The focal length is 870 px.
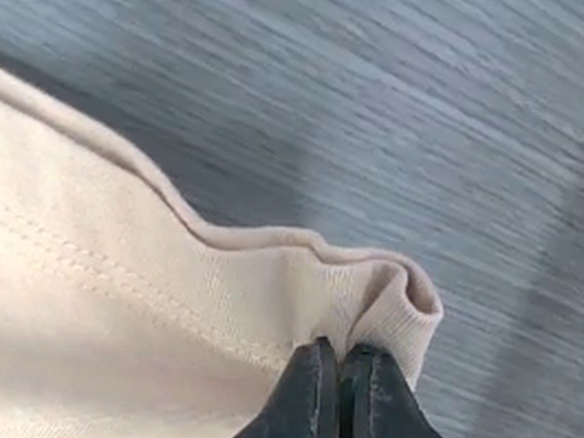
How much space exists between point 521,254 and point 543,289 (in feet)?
0.039

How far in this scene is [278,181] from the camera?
7.69 inches

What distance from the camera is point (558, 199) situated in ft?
0.700

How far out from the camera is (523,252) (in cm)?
21.4

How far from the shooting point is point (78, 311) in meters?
0.174

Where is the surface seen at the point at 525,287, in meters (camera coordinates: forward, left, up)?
(0.216, -0.060, -0.017)

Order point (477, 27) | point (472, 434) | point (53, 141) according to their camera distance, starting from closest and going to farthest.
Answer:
point (53, 141) → point (477, 27) → point (472, 434)

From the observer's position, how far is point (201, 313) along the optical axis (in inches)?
6.75

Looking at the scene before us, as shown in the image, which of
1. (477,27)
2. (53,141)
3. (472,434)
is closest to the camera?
(53,141)

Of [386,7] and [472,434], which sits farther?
[472,434]

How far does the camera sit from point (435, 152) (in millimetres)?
203

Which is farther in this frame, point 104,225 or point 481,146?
point 481,146

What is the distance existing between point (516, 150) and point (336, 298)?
0.083 metres

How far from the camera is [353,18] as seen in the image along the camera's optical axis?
0.632 ft

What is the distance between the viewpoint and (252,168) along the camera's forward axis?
0.635 ft

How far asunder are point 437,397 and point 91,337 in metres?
0.090

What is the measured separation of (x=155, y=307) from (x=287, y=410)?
0.231 feet

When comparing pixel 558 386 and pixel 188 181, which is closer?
pixel 188 181

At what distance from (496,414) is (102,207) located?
11.5cm

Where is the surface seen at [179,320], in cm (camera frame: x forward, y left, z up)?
(17.3, 2.2, -2.0)

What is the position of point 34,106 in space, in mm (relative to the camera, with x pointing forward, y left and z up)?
(177, 51, 22)

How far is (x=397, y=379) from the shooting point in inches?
4.81
